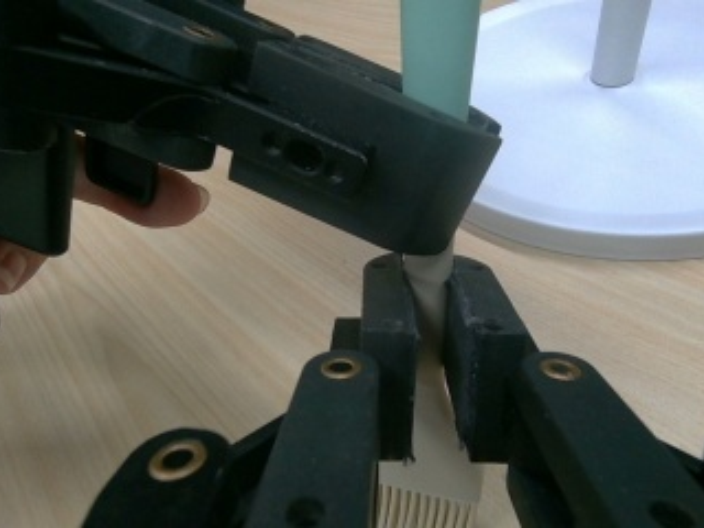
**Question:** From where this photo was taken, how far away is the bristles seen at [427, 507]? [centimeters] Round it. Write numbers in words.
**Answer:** Nine centimetres

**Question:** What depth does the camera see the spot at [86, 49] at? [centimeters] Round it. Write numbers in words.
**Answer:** Eight centimetres

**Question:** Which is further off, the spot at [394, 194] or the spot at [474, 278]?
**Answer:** The spot at [474, 278]

